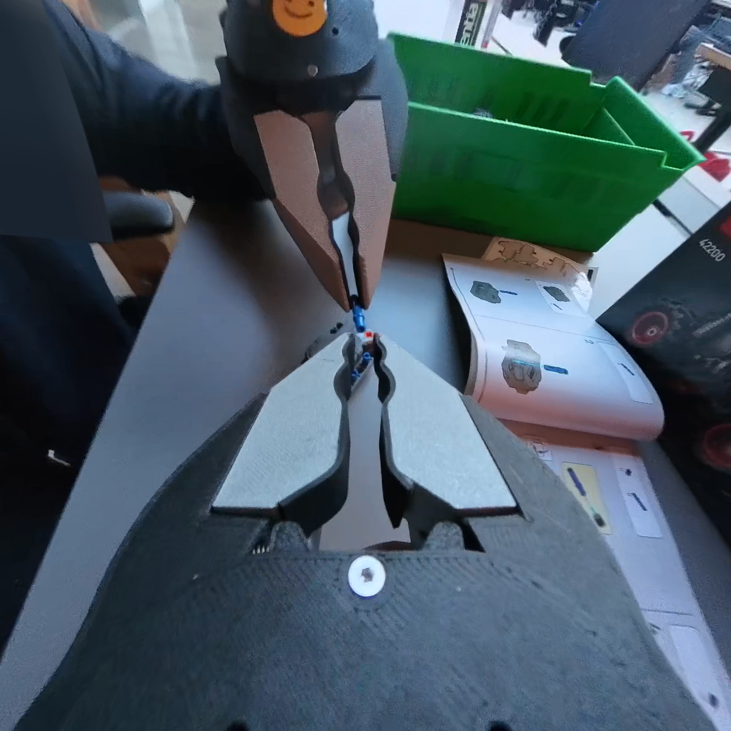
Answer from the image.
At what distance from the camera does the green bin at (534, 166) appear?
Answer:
Approximately 10.6in
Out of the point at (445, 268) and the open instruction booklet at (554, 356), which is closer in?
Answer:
The open instruction booklet at (554, 356)
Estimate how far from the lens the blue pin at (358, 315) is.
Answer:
Approximately 6.1in
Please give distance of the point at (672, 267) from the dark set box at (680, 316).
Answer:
Approximately 1.3in
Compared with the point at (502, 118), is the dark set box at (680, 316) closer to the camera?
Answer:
Yes
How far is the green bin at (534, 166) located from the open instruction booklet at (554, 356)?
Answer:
Approximately 7.1in
